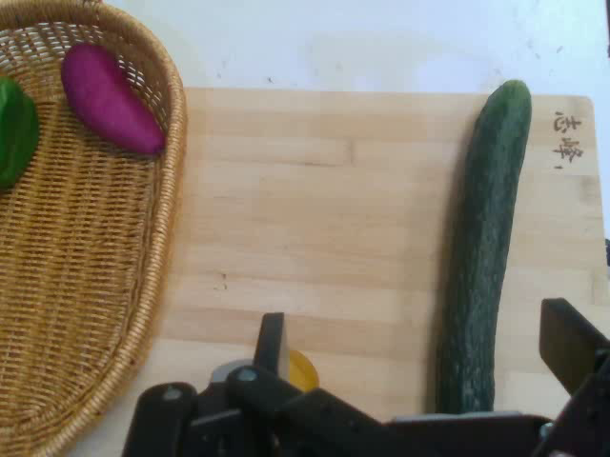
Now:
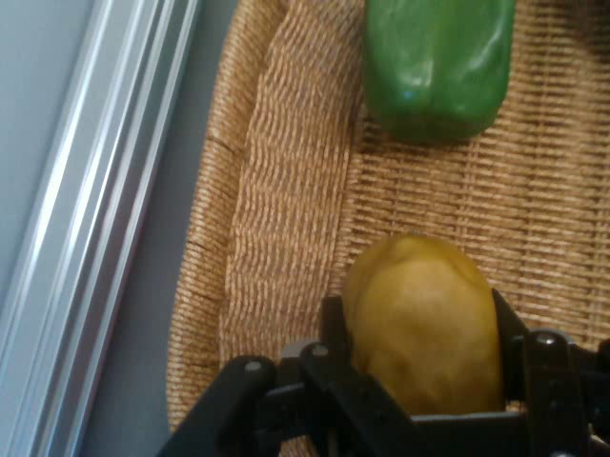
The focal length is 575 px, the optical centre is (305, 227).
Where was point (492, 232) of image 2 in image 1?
[16, 243]
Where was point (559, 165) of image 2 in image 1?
[56, 202]
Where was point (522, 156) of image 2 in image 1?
[38, 198]
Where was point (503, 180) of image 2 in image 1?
[27, 212]
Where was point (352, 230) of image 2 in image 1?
out of view
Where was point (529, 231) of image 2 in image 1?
[35, 240]
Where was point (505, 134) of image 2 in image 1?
[32, 187]
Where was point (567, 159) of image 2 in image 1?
[61, 199]
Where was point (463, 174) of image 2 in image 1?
[5, 210]
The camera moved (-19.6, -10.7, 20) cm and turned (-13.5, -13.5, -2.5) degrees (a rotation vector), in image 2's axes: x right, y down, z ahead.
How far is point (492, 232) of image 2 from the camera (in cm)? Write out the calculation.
Same point in image 1: (16, 243)
Lens distortion: small
With the camera's turn undone = (16, 243) rotated by (13.5, 13.5, 2.5) degrees = (169, 100)
Disparity in x = 169 − 492 = -323 px
Pixels from centre = 169 − 305 = -136 px
Depth = (focal length × move right − pixels from centre × move ahead) / disparity = (575 × (-19.6) − (-136) × 20) / (-323) = (-11270 − (-2720)) / (-323) = -8550 / (-323) = 26.5 cm
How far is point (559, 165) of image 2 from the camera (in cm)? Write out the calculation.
Same point in image 1: (56, 202)
Lens distortion: small
With the camera's turn undone = (56, 202) rotated by (13.5, 13.5, 2.5) degrees = (203, 61)
Disparity in x = 203 − 559 = -356 px
Pixels from centre = 203 − 305 = -102 px
Depth = (focal length × move right − pixels from centre × move ahead) / disparity = (575 × (-19.6) − (-102) × 20) / (-356) = (-11270 − (-2040)) / (-356) = -9230 / (-356) = 25.9 cm
